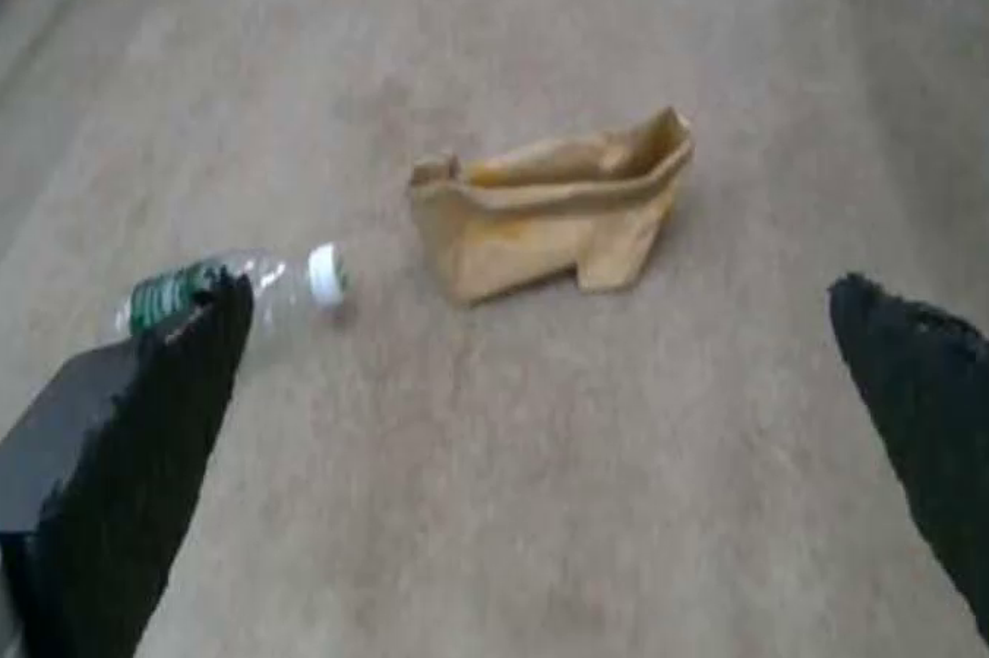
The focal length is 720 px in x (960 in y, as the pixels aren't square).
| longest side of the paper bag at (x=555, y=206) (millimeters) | 171 |
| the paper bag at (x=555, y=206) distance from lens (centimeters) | 47.3 |
